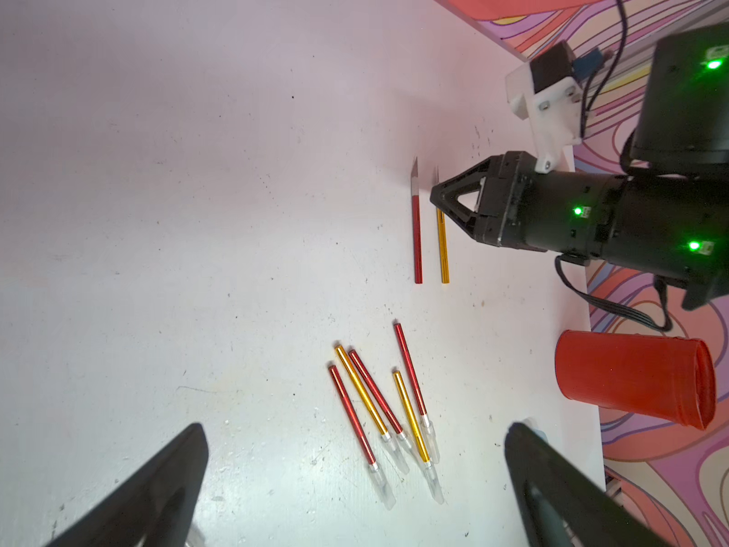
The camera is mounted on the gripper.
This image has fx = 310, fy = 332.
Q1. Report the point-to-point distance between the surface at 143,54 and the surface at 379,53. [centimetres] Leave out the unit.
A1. 23.6

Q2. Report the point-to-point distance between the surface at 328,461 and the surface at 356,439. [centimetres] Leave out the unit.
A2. 3.2

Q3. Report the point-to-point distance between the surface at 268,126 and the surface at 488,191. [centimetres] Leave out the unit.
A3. 19.6

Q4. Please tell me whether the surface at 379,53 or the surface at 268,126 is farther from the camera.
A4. surface at 379,53

